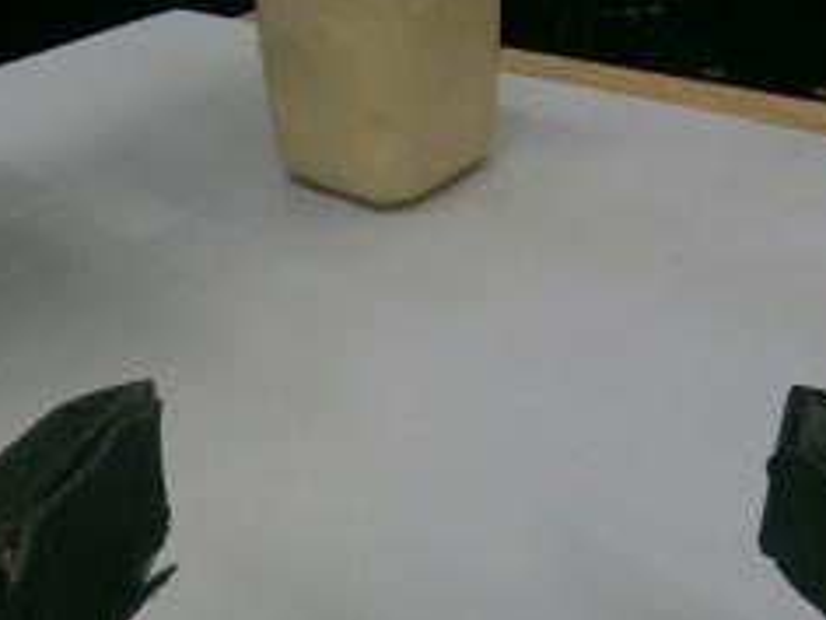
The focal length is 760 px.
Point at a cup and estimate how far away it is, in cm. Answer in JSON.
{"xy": [379, 71], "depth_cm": 28.6}
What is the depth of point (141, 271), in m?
0.309
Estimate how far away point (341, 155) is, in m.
0.320
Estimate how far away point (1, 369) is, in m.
0.265
